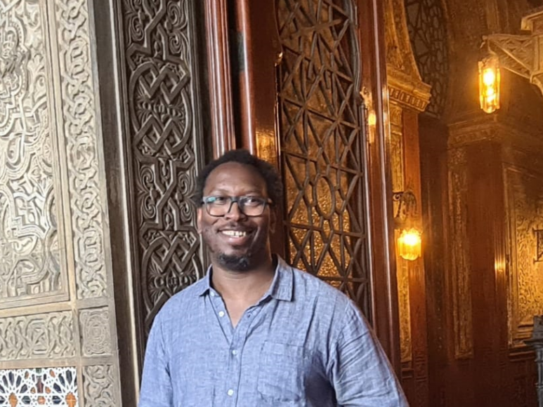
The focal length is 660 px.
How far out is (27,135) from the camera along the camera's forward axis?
2.14 m

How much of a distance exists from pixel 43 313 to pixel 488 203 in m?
5.90

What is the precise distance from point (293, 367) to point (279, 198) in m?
0.41

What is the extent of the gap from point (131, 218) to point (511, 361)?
6.51m

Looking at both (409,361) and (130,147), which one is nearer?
(130,147)

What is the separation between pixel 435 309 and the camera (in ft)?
21.7

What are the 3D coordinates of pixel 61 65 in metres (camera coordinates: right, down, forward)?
(-0.63, -0.41, 2.02)

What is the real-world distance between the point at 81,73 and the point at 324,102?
3.06ft

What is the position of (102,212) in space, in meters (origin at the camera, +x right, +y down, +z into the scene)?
(-0.48, 0.02, 1.90)

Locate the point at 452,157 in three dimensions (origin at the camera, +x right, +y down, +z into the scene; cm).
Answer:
(197, -50, 713)

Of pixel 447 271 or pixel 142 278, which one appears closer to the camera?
pixel 142 278

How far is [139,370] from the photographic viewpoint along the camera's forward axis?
72.8 inches

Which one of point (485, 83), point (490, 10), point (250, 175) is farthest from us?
point (490, 10)

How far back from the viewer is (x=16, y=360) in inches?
84.0

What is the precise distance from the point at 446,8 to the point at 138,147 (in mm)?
5617

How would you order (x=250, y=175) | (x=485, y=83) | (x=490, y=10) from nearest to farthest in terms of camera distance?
(x=250, y=175), (x=485, y=83), (x=490, y=10)

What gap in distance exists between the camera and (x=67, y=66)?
201 centimetres

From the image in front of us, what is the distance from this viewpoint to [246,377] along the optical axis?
1439 mm

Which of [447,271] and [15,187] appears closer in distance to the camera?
[15,187]

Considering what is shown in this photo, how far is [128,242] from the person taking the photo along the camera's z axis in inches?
73.5

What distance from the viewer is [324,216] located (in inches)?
95.2

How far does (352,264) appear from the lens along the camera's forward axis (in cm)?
251

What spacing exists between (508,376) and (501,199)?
1974 mm
